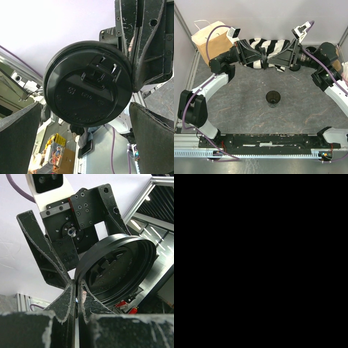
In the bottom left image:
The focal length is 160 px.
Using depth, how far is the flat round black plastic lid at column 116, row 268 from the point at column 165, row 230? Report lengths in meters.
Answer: 4.971 meters.
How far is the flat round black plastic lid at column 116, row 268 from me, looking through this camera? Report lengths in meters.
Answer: 0.173 meters.
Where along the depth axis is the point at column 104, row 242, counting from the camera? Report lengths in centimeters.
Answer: 13.8 centimeters.
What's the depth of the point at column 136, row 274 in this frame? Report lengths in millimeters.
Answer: 187 millimeters.
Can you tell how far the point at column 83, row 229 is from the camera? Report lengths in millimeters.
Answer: 252 millimeters.
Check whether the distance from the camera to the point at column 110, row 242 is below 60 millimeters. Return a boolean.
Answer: False
